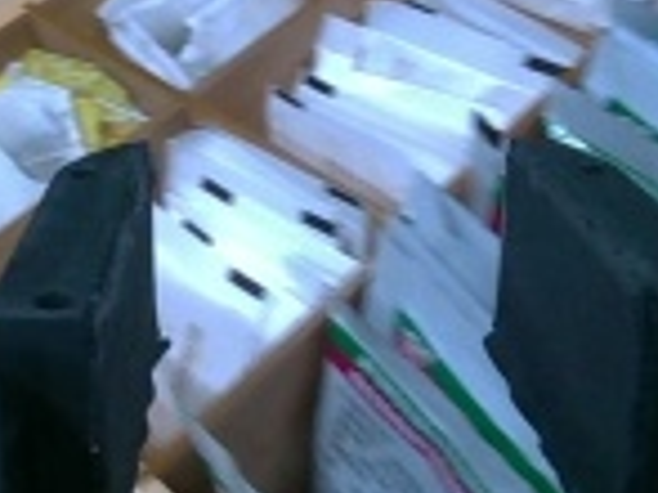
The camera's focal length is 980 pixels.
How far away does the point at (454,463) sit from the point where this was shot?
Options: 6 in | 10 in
6 in

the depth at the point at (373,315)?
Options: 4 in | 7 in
7 in

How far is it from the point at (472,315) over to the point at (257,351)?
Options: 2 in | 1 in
2 in

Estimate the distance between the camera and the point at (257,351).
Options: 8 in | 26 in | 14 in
8 in

